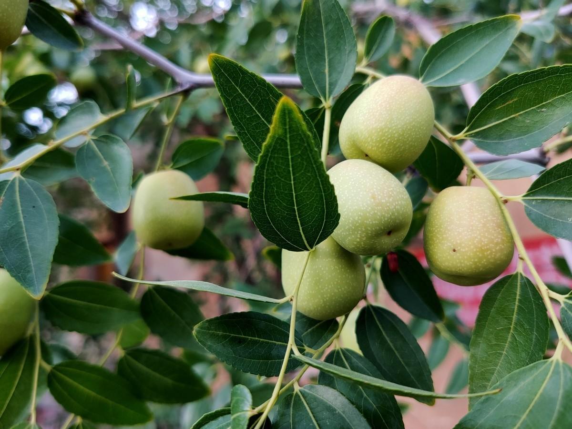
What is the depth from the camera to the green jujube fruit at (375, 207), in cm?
13.0
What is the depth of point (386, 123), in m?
0.15
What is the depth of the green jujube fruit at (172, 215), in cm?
23.2
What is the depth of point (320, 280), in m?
0.14
